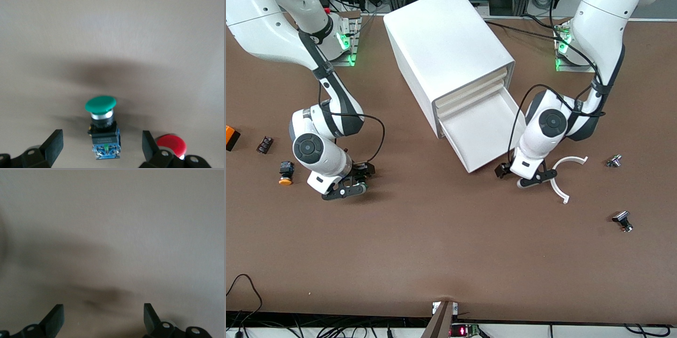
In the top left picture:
<question>By how much, and which way, is the red-capped button at pixel (171, 144) off to the side of the gripper?
[1] 89 mm right [2] 89 mm left</question>
<answer>1</answer>
<question>pointing at the green-capped button at pixel (101, 104): required horizontal and vertical move
[1] 3 mm left, then 36 mm up [2] 3 mm left, then 36 mm down</question>
<answer>1</answer>
<question>How much approach distance remains between the fingertips and the red-capped button at pixel (171, 144)? [mm]</question>
<answer>12 mm</answer>
<question>At what distance from the camera does the green-capped button at pixel (101, 104) appear?
[1] 332 mm [2] 164 mm [3] 81 mm</question>
<answer>2</answer>
